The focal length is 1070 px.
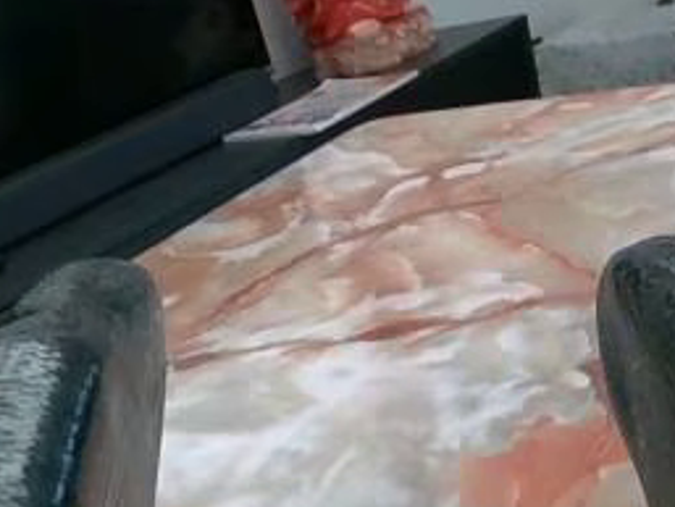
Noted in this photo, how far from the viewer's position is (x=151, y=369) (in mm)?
87

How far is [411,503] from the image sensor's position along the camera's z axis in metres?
0.32

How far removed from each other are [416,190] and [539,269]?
0.584 ft

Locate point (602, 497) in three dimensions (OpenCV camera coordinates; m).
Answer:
(0.074, 0.068, 0.294)

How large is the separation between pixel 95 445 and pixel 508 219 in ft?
1.57

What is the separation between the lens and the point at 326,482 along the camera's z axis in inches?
13.41

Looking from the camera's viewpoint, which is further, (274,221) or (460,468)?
(274,221)

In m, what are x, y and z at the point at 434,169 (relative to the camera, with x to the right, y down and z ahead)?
(0.057, -0.050, 0.658)

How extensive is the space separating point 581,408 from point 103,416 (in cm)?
29.3

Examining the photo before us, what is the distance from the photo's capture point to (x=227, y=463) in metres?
0.37

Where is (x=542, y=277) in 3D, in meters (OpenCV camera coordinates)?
(0.085, 0.010, 0.452)

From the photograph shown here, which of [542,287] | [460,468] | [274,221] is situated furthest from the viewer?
[274,221]

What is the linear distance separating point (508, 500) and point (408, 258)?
228 millimetres

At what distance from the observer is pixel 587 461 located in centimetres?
31.2

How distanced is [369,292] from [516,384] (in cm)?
13.3

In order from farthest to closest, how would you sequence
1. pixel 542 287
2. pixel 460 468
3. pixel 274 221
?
1. pixel 274 221
2. pixel 542 287
3. pixel 460 468

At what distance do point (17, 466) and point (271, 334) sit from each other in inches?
16.41

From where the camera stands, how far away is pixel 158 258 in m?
0.65

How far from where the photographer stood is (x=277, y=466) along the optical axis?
1.185 ft

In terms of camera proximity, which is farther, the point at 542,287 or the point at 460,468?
the point at 542,287

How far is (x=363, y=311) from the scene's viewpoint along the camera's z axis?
472mm

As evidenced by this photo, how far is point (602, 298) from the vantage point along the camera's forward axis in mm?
102
